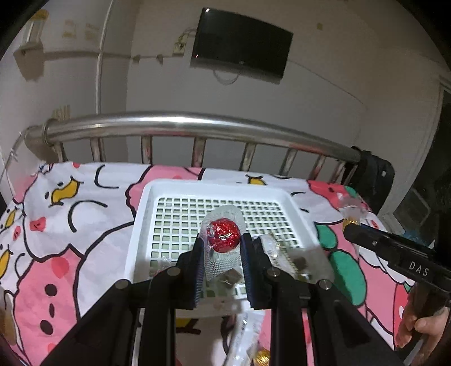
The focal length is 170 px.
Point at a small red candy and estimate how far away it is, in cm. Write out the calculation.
Pixel: (223, 231)
Opposite edges: (208, 240), (239, 230)
Span in the image = sqrt((239 - 208)^2 + (240 - 230)^2) = 33 px
Real span ≈ 2.3 cm
Distance from the camera = focal length * real span / span in the image = 170 * 2.3 / 33 = 11.8 cm
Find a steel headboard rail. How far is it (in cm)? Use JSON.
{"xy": [292, 139], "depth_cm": 45.4}
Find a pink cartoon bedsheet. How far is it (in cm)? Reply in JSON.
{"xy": [90, 229], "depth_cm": 23.7}
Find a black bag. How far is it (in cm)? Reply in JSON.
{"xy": [371, 181], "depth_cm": 59.5}
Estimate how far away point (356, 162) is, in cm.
57.4
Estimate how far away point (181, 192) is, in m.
0.35
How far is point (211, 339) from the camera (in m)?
0.16
